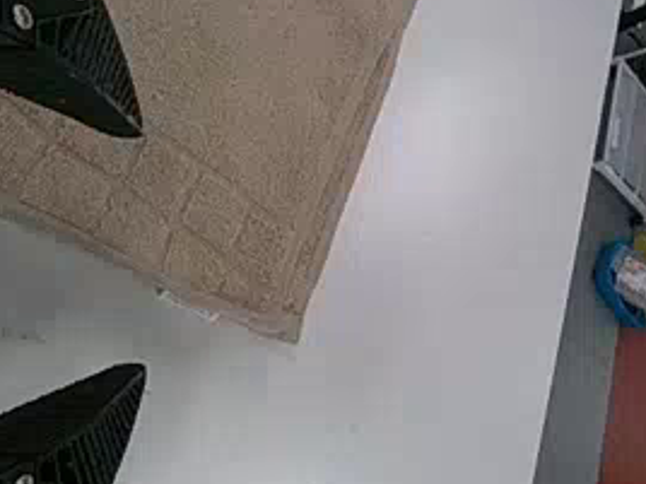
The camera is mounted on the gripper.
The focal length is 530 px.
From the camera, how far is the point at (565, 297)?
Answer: 39.7 centimeters.
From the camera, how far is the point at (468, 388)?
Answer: 32.9 centimeters.
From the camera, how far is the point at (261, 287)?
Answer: 24.9 centimeters.
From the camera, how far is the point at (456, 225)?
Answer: 34.5 centimeters.
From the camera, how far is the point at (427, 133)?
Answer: 34.2 centimeters.
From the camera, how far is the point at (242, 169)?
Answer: 25.1 centimeters.
